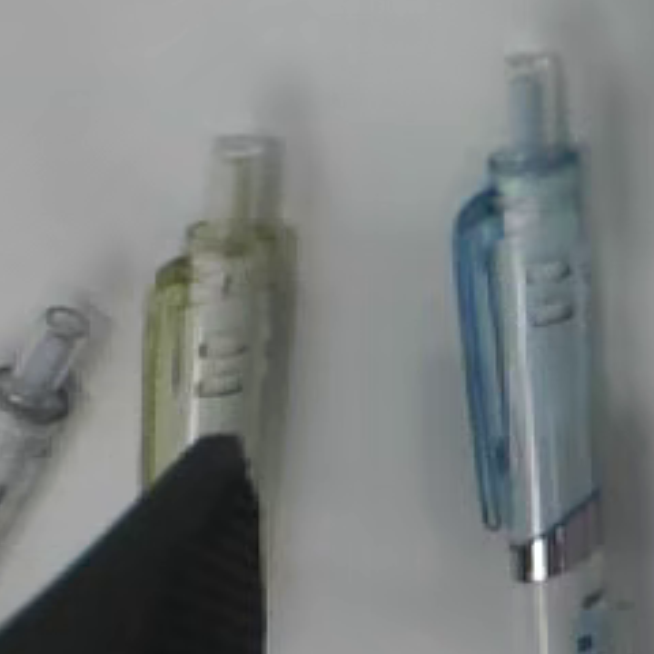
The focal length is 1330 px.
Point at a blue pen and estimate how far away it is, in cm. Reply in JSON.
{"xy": [524, 301], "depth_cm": 15.9}
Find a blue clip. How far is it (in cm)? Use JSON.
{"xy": [478, 224], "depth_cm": 15.8}
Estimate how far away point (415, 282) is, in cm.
16.5
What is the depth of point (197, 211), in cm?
16.6
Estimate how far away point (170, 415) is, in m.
0.16
